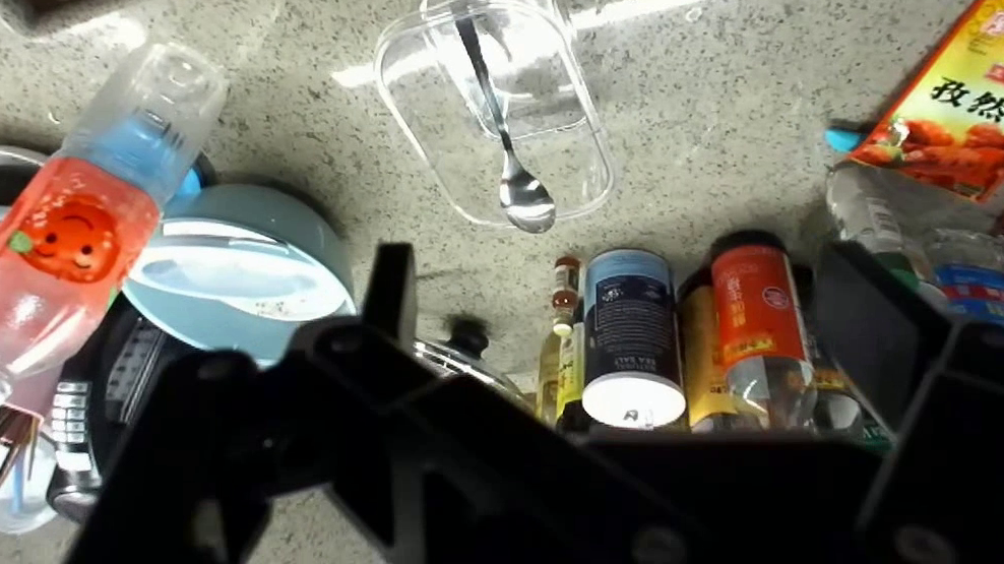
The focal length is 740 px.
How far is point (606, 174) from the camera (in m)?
0.634
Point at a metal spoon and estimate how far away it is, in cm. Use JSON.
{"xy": [526, 198], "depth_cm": 55.3}
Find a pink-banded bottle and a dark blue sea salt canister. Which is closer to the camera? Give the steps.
Pink-banded bottle: pixel (70, 229), depth: about 45.3 cm
Dark blue sea salt canister: pixel (634, 331), depth: about 64.0 cm
Depths: 45.3 < 64.0
Answer: pink-banded bottle
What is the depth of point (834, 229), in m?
0.638
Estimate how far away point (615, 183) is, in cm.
64.1
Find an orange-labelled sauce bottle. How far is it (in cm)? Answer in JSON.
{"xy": [757, 300], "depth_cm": 61.0}
